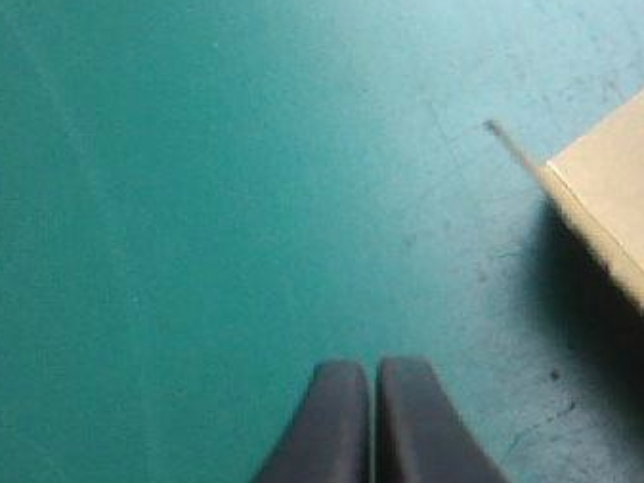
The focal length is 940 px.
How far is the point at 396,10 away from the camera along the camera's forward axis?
42.1 centimetres

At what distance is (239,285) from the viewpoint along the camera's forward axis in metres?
0.39

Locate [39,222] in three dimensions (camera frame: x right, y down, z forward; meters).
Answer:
(-0.124, -0.009, 0.423)

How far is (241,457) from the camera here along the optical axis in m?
0.37

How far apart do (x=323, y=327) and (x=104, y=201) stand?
117mm

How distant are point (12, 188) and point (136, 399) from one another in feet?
0.39

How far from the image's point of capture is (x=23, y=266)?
1.368 feet

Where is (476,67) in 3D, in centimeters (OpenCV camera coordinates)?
(6.7, -7.5, 40.2)

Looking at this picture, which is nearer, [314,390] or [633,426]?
[314,390]

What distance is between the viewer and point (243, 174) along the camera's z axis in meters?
0.41

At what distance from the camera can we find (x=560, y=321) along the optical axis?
0.36 m

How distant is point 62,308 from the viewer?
0.41 m

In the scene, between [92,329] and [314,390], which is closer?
[314,390]

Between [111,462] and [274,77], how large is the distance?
0.18m

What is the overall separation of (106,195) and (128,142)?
0.087ft

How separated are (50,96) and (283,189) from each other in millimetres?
127

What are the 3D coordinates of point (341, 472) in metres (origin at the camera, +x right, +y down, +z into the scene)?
(0.002, 0.021, 0.090)

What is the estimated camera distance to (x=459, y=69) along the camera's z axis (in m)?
0.40

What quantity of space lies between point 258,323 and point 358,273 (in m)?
0.04

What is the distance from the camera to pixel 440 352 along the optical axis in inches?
14.36
